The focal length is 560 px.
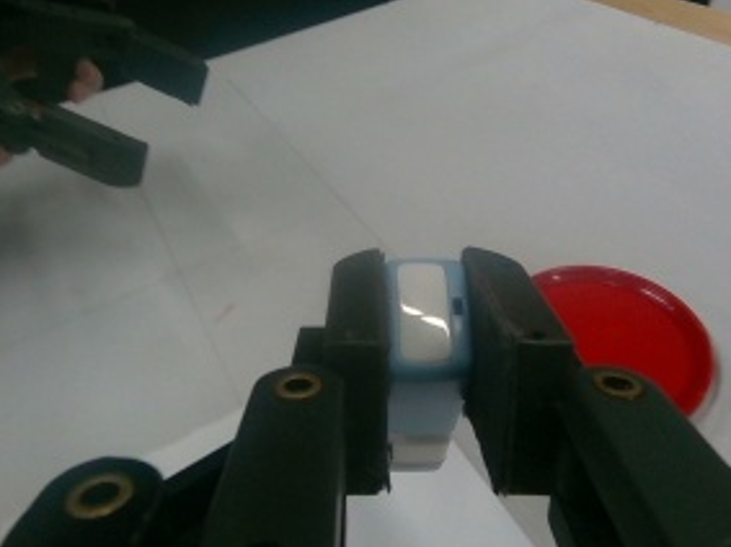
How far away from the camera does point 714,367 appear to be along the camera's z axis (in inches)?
7.29

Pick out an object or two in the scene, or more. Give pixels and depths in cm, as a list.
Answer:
- dish [634, 331]: 20.3 cm
- small block [424, 331]: 8.9 cm

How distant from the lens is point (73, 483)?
0.059 meters

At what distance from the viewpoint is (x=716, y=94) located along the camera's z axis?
0.331m

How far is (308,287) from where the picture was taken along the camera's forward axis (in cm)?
26.0

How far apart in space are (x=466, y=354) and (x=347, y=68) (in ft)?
1.228

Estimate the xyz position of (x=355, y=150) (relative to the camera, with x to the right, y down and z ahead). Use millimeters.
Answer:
(-6, -74, 339)

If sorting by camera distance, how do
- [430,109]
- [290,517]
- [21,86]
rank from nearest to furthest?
[290,517] < [21,86] < [430,109]

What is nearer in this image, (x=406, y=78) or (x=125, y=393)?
(x=125, y=393)

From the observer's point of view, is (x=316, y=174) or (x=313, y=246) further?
(x=316, y=174)

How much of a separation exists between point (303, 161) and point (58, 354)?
0.167 m

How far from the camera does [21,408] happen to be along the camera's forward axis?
0.232 metres

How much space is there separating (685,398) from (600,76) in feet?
0.843

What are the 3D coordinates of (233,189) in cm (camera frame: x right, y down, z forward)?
(-7.6, -4.9, 32.5)

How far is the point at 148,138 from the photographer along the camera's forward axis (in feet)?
1.250

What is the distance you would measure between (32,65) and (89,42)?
3.1cm

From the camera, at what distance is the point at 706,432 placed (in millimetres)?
185

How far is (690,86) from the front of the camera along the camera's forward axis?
1.121 ft
